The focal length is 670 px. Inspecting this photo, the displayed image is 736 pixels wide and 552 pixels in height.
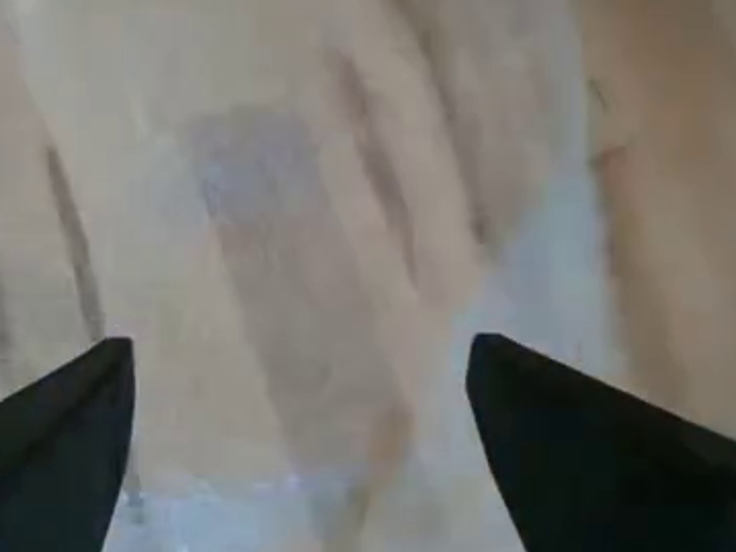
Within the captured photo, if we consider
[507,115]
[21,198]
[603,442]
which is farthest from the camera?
[507,115]

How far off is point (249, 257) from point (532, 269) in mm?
107

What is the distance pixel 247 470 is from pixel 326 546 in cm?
3.9

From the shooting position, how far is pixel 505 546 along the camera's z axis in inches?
10.07

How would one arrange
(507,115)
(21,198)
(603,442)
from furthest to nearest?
(507,115) → (21,198) → (603,442)

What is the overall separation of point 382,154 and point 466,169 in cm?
3.3

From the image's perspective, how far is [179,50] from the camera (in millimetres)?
230

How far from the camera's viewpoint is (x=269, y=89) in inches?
9.39

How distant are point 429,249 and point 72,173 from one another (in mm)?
131

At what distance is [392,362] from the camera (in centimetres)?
24.4

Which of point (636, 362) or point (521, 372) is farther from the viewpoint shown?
point (636, 362)

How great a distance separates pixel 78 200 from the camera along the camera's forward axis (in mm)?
216

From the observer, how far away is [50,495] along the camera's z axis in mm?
65

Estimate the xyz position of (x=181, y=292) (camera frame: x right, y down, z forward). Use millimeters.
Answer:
(-65, 6, 224)

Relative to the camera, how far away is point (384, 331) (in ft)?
0.80

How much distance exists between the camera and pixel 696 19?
0.961 ft

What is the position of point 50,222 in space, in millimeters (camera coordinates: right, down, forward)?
(-108, -18, 213)

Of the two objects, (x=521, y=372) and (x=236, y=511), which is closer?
(x=521, y=372)

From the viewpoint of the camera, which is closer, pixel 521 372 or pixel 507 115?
pixel 521 372

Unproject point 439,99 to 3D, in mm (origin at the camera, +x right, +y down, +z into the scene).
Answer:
(26, -67, 258)

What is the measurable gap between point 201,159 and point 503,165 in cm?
11.4

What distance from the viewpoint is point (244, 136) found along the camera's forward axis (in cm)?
23.5

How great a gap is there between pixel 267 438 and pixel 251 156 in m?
0.10
